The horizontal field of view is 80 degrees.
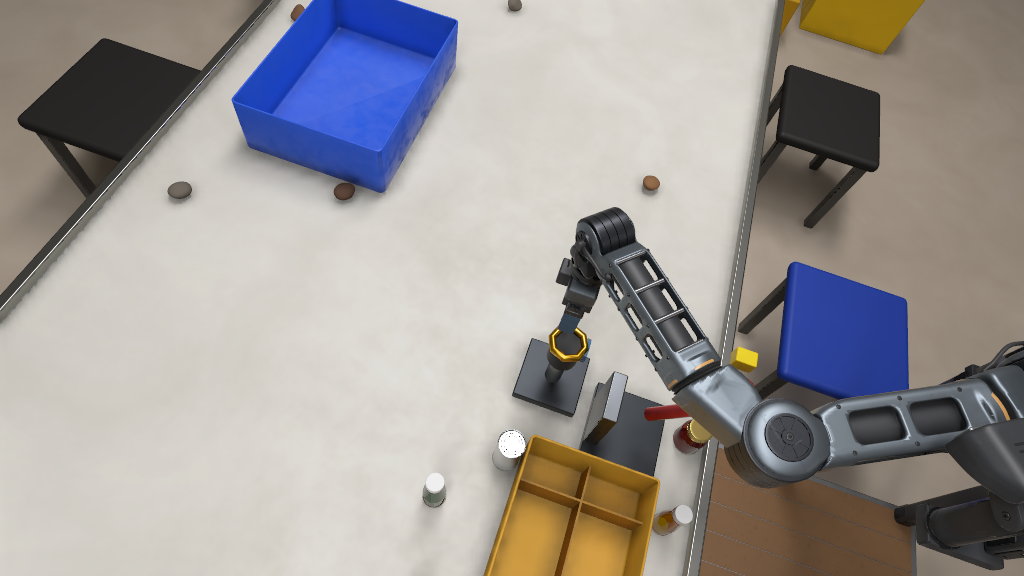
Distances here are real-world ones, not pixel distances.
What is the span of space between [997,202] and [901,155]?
0.485 m

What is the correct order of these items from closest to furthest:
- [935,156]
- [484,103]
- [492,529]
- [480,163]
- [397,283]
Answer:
1. [492,529]
2. [397,283]
3. [480,163]
4. [484,103]
5. [935,156]

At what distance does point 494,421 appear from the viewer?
1302 mm

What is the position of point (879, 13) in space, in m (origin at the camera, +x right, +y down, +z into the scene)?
(1.931, -1.442, 3.219)

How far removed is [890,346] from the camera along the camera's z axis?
1.919 meters

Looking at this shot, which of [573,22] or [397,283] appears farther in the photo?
[573,22]

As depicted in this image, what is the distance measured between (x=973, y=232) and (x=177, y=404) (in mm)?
3260

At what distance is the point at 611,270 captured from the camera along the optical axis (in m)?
0.854

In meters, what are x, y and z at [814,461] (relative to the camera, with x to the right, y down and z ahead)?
(0.361, 0.207, 0.730)

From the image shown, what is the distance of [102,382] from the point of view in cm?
123.8

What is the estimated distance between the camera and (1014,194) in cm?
298.6

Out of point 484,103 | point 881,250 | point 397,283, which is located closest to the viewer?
point 397,283

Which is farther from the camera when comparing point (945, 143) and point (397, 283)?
point (945, 143)

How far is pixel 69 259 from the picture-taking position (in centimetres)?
136.0

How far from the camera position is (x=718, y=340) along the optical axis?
4.818ft

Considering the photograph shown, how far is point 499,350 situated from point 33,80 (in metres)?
2.518

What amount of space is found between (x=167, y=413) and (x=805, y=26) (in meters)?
3.601

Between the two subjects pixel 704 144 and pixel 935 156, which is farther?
pixel 935 156

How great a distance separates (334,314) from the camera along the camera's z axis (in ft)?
4.513

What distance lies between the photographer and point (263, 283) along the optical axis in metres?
1.391

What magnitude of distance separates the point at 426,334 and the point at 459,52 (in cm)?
93.8

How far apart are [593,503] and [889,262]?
84.07 inches

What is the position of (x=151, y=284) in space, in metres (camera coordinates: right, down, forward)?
(-0.797, -0.008, 1.355)
